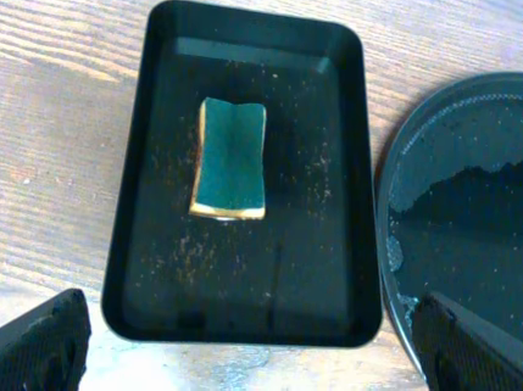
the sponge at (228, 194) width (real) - 4.9 centimetres
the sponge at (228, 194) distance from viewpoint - 29.1 centimetres
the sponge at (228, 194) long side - 9.1 centimetres
